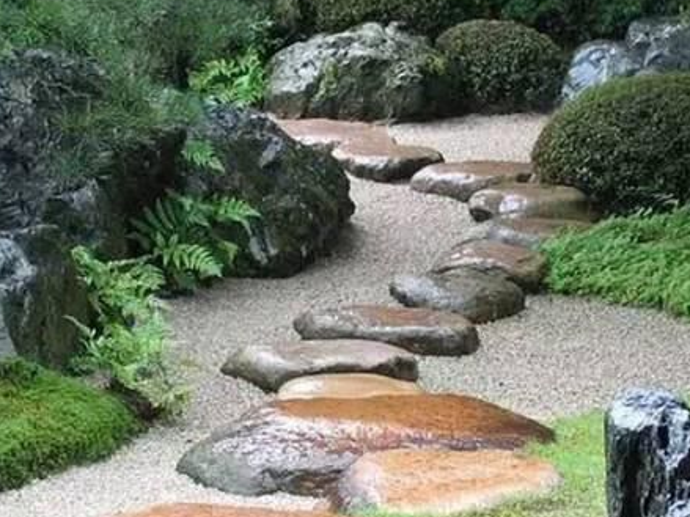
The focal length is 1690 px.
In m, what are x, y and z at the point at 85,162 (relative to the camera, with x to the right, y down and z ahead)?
(-1.30, -0.48, 8.46)

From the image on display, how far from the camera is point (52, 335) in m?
7.28

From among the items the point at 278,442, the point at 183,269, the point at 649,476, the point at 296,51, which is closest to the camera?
the point at 649,476

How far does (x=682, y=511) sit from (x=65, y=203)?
5.50 metres

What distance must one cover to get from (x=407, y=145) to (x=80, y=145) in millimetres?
5271

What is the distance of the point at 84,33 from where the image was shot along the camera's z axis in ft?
22.5

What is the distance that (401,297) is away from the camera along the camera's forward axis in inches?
371

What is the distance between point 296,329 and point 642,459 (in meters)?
5.33

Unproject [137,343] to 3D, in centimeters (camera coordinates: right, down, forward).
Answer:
(-89, 36, 726)

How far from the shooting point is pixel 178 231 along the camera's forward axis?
9681 mm

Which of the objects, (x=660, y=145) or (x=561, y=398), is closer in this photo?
(x=561, y=398)

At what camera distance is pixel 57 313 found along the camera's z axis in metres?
7.36

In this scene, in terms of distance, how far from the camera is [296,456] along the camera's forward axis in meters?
6.05

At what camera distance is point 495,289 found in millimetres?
9362

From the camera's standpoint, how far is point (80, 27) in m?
6.84

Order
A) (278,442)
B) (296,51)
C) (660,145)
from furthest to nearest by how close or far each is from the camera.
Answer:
(296,51) > (660,145) > (278,442)

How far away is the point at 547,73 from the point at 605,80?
1.23 meters

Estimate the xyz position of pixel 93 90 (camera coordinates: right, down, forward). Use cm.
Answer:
(-123, -82, 825)

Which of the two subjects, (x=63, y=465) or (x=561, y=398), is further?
(x=561, y=398)

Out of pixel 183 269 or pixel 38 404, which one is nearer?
pixel 38 404

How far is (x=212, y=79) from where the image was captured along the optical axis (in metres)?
14.7

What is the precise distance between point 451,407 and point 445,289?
9.00ft

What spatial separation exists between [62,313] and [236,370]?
940mm
